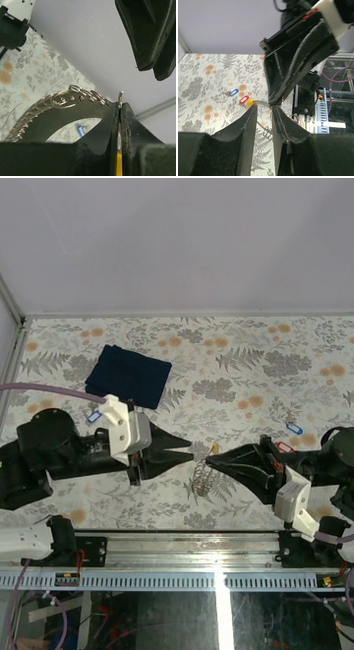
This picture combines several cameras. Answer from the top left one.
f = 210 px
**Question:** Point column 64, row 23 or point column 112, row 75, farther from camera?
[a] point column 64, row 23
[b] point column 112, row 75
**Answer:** [b] point column 112, row 75

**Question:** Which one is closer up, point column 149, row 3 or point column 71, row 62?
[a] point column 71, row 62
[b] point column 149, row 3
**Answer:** [b] point column 149, row 3

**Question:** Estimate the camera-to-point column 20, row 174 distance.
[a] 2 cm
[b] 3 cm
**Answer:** [b] 3 cm

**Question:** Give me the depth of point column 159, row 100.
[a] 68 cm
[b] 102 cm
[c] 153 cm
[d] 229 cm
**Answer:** [b] 102 cm

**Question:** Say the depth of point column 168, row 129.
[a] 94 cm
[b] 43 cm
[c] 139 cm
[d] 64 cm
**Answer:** [a] 94 cm

